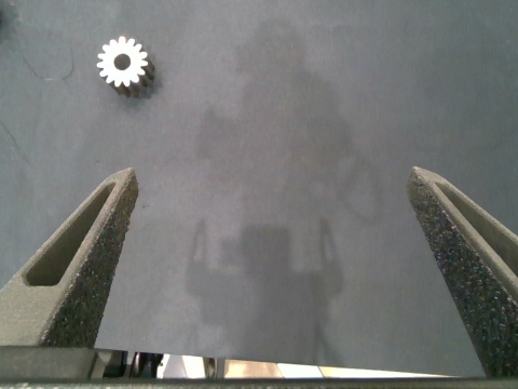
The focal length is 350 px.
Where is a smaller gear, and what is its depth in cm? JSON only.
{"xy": [125, 65], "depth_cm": 30.1}
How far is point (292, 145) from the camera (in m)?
0.307
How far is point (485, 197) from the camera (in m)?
0.301
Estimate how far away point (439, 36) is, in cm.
31.1
